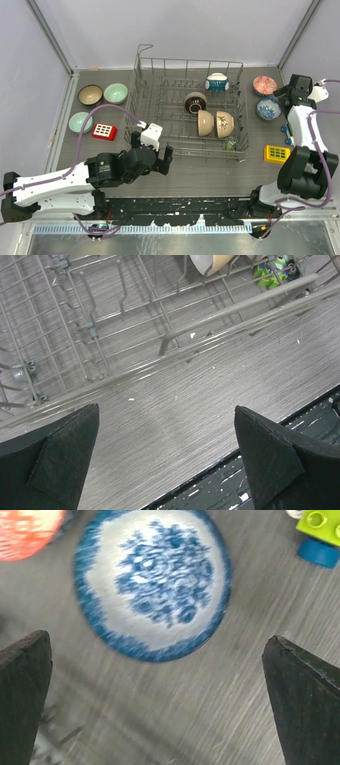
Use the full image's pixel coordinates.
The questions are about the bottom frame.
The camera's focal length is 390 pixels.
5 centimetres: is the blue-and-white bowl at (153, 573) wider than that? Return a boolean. True
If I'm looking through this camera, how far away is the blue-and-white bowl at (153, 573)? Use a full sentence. In camera coordinates, the blue-and-white bowl at (153, 573) has a depth of 31.2 centimetres.
